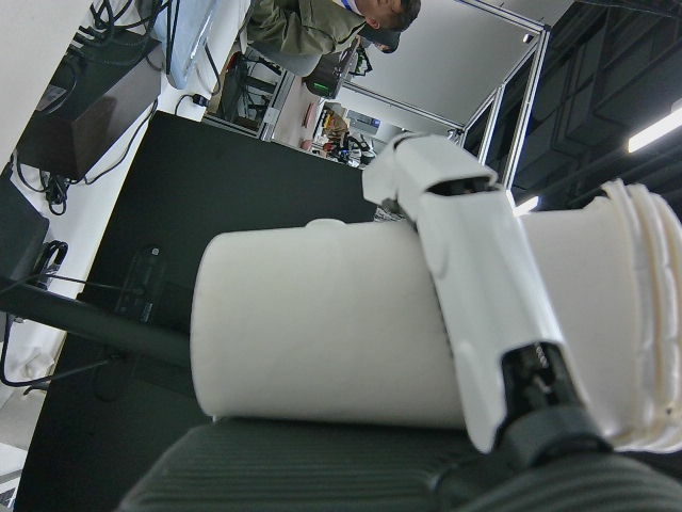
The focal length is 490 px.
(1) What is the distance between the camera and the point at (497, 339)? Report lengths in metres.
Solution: 0.09
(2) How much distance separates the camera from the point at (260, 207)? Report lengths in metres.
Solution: 0.61
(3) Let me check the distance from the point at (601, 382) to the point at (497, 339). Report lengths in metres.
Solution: 0.03
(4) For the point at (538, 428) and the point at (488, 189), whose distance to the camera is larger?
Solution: point at (488, 189)
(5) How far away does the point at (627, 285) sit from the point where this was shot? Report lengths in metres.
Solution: 0.11
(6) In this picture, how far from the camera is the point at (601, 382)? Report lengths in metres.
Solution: 0.11
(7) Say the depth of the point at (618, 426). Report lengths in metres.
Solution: 0.11
